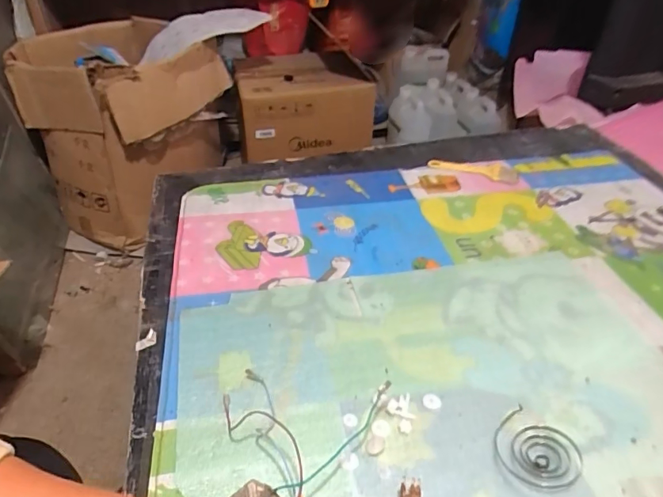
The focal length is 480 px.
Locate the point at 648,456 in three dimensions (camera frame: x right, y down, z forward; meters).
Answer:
(0.320, 0.211, 0.513)

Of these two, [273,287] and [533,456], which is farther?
[273,287]

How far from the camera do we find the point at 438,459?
1.652ft

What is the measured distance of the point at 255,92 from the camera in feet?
3.947

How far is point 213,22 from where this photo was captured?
1159 millimetres

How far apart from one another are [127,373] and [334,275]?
19.31 inches

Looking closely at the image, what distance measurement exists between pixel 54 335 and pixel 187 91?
619mm

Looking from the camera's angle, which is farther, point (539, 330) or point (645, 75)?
point (645, 75)

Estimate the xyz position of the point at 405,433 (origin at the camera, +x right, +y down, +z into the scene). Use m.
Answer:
(0.080, 0.201, 0.527)

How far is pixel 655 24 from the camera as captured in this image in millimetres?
1270

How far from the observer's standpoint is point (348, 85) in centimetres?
121.8

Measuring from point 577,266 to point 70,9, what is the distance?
1.254m

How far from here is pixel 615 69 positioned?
4.333ft

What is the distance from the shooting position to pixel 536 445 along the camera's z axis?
1.691 feet

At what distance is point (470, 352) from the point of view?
2.044ft

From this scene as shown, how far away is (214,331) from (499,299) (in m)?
0.401

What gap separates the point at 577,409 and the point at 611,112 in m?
1.070

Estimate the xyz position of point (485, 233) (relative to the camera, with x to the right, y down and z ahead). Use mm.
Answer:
(255, -26, 817)

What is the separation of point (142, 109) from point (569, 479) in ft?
3.045

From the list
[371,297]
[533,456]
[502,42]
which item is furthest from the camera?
[502,42]

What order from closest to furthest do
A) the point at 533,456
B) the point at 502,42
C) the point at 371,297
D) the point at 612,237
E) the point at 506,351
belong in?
the point at 533,456, the point at 506,351, the point at 371,297, the point at 612,237, the point at 502,42

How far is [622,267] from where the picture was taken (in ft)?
2.483
